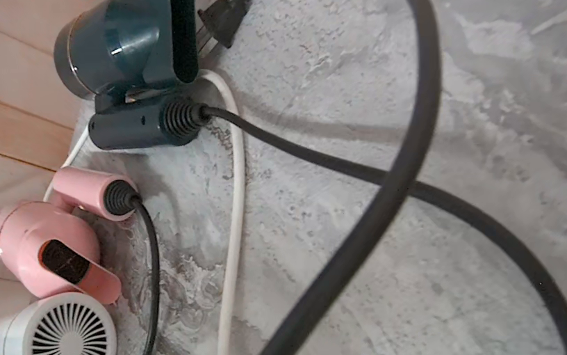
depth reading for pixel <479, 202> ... 6.6 inches.
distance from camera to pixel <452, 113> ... 7.3 inches.
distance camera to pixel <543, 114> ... 6.4 inches.
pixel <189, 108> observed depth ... 11.3 inches.
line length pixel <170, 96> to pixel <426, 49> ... 6.5 inches.
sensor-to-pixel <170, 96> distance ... 11.7 inches.
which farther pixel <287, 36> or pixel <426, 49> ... Pixel <287, 36>.
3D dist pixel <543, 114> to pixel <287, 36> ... 5.6 inches.
